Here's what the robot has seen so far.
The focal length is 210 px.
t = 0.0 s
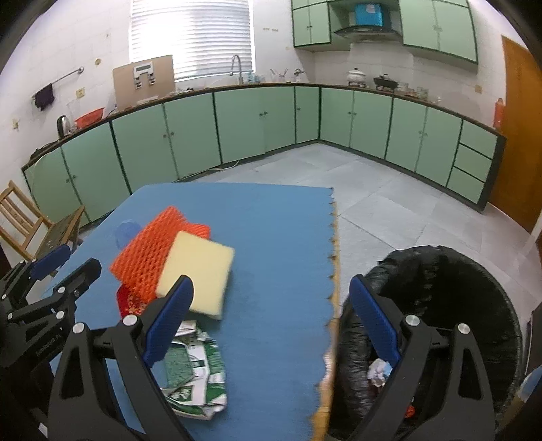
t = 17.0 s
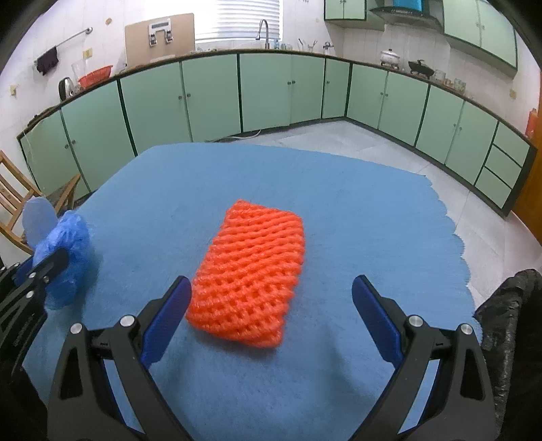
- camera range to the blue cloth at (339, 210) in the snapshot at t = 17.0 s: 9.1 inches.
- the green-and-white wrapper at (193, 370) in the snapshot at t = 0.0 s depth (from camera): 6.8 inches.
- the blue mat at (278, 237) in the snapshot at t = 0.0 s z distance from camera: 13.7 inches.
